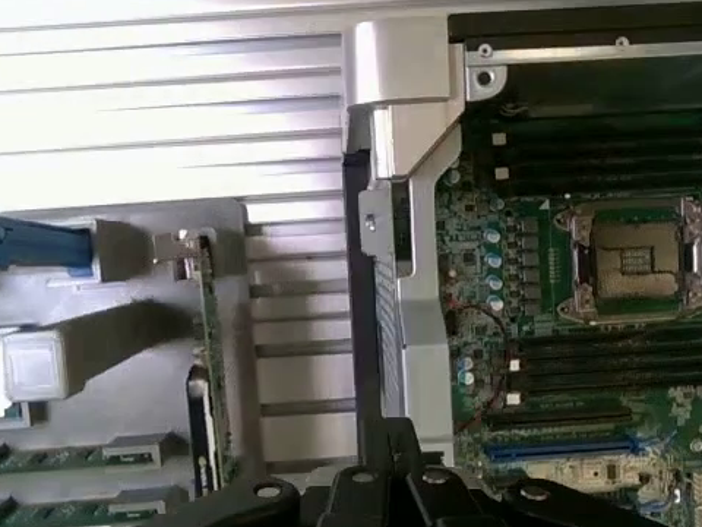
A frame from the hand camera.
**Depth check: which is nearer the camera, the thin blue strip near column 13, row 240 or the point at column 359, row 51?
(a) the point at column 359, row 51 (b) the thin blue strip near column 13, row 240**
(a)

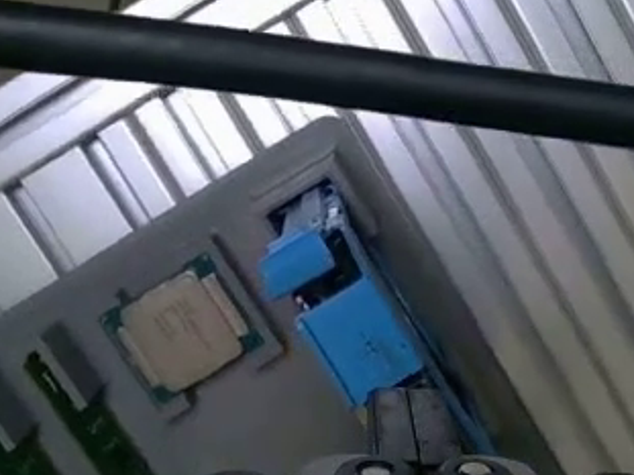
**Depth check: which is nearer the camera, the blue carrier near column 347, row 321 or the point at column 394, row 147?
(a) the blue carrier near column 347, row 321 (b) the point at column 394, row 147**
(a)

